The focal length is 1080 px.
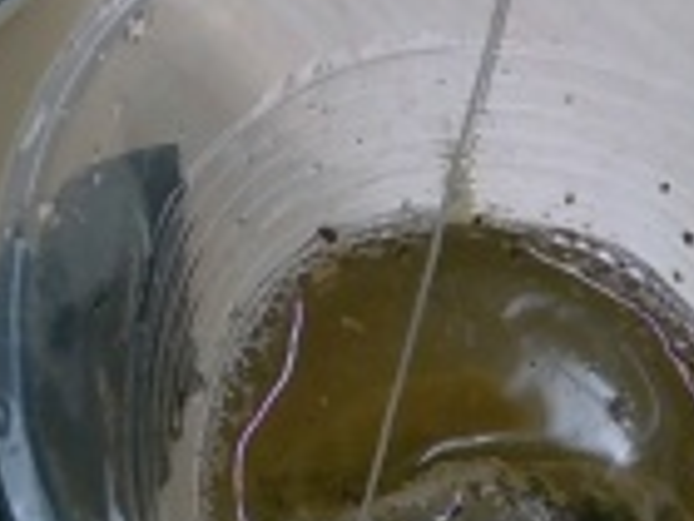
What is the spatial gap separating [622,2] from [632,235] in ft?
0.097

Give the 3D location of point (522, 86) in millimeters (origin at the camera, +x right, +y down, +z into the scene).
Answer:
(17, -17, 105)

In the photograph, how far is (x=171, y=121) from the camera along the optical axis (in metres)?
0.093

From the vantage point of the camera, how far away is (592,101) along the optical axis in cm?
10.5

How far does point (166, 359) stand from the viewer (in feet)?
0.332

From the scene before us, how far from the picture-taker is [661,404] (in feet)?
0.374

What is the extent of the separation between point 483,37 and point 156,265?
0.121 ft

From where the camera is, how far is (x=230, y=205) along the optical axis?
0.106 m

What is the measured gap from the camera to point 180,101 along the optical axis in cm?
9.3

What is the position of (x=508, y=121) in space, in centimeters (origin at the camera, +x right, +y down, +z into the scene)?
(1.7, -1.4, 11.0)

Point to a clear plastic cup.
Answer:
(552, 300)

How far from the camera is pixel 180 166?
9.6cm

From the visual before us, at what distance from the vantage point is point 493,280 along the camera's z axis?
4.84 inches

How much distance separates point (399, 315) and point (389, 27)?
37mm

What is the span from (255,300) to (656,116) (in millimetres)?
45
